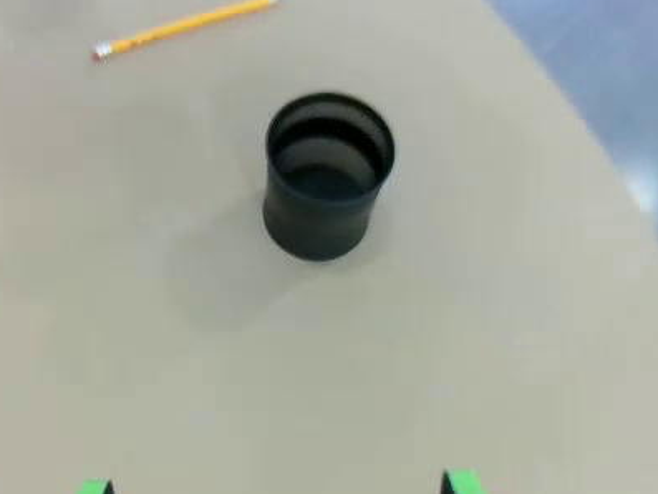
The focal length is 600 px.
point x=140, y=345 distance from viewpoint (inches):
16
closer to viewer point x=423, y=73 vs point x=194, y=348:
point x=194, y=348
point x=279, y=256 to point x=194, y=348 straight line (inches):
4
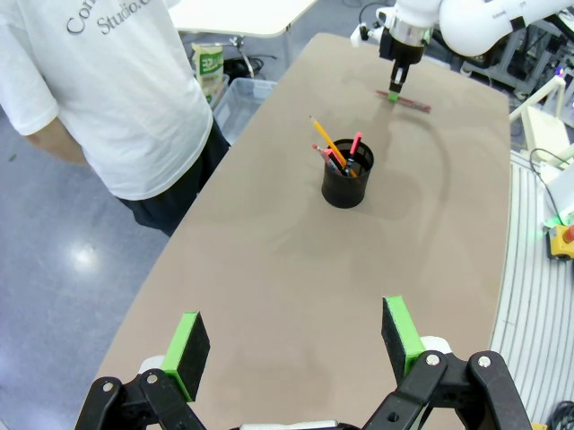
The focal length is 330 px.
the red emergency-stop button near x=567, y=238 distance from viewpoint (inches):
24
closer to viewer point x=303, y=290 vs point x=243, y=63:
point x=303, y=290
the red emergency-stop button near x=567, y=238 to point x=30, y=366 straight line (inches):
95
